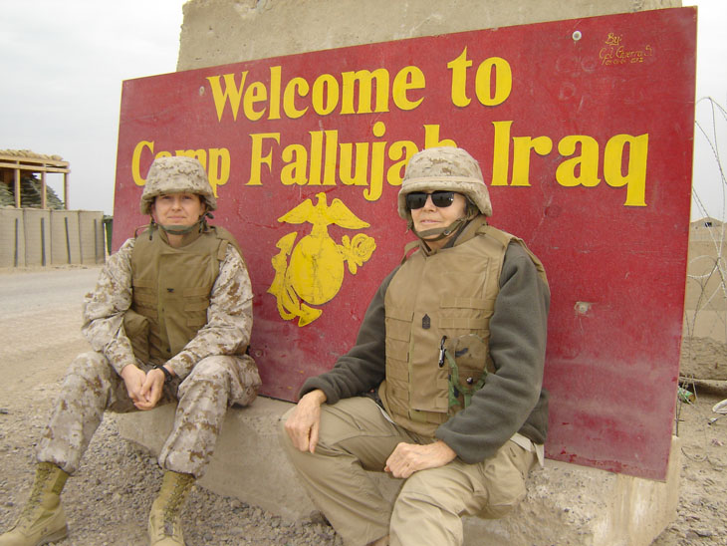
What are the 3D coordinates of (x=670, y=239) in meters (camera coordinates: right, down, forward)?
(1.12, -0.12, 2.09)

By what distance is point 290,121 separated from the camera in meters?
2.96

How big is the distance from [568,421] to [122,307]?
2.02 meters

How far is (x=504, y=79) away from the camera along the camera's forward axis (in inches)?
93.6

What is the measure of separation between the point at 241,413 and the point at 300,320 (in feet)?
1.77

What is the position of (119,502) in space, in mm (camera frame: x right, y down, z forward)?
(-1124, 1056, 2645)

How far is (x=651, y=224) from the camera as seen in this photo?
2119 mm

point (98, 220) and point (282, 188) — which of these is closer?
point (282, 188)

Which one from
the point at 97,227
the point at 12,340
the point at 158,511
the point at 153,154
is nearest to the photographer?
the point at 158,511

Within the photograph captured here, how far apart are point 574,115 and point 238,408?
79.5 inches

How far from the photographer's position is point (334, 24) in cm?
298

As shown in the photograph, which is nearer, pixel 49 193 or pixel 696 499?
pixel 696 499

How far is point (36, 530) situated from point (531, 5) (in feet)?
9.52

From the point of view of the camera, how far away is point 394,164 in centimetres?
262

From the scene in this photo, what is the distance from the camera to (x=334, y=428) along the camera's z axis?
209 cm

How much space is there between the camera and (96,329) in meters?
2.55

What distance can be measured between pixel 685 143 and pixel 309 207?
166 centimetres

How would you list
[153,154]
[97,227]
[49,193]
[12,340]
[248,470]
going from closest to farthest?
[248,470] → [153,154] → [12,340] → [97,227] → [49,193]

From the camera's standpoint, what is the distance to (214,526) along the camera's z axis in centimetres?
253

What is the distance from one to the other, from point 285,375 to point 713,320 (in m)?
3.79

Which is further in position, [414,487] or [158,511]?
[158,511]

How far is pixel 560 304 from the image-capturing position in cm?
228

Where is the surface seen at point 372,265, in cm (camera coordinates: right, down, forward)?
(4, -4, 271)
